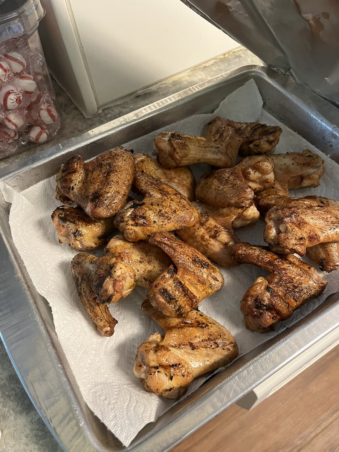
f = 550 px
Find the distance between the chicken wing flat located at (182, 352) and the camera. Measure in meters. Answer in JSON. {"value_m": 0.43}
